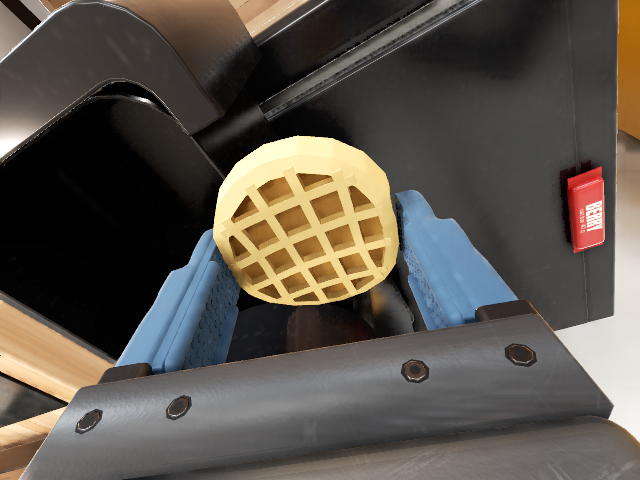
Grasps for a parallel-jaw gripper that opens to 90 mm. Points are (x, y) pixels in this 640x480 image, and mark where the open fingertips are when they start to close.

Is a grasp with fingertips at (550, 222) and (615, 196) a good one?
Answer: Yes

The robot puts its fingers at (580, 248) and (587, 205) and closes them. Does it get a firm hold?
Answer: No

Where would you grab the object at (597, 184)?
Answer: [[557, 220], [607, 203]]

